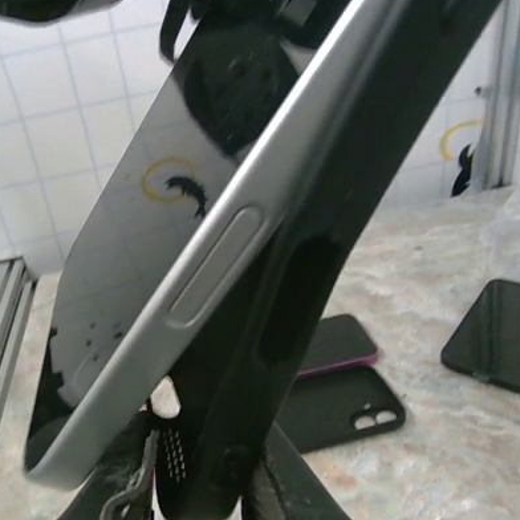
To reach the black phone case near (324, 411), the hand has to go right.
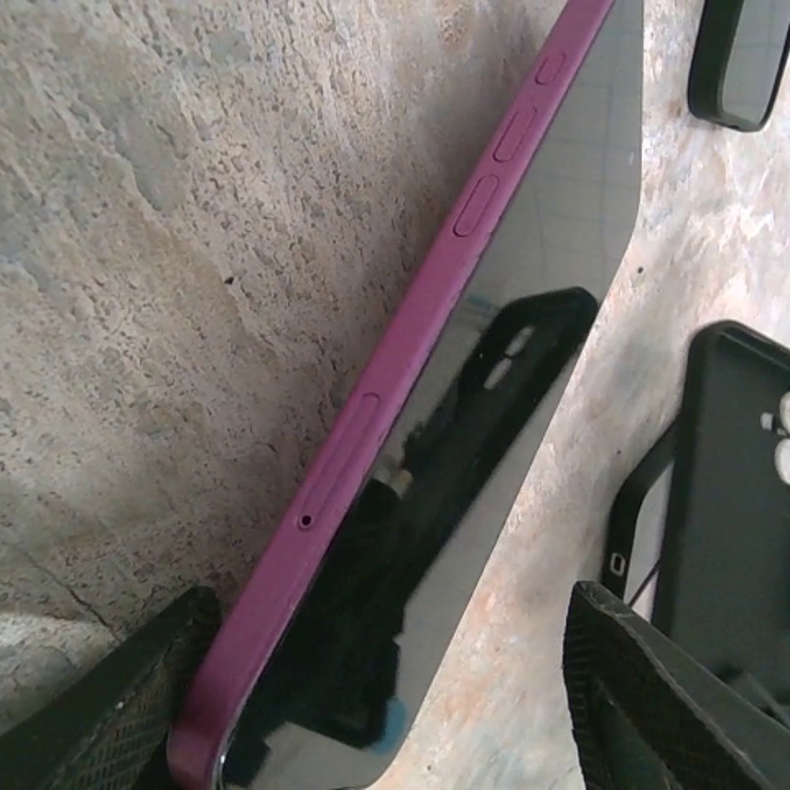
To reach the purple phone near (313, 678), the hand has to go left.
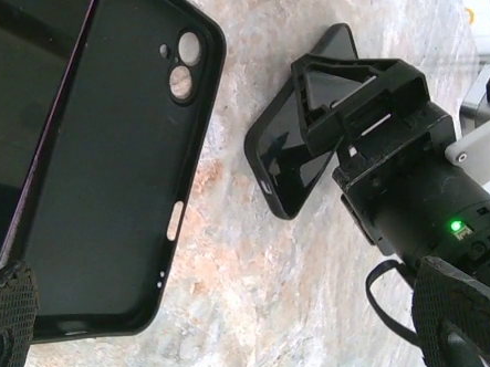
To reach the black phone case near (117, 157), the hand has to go left.
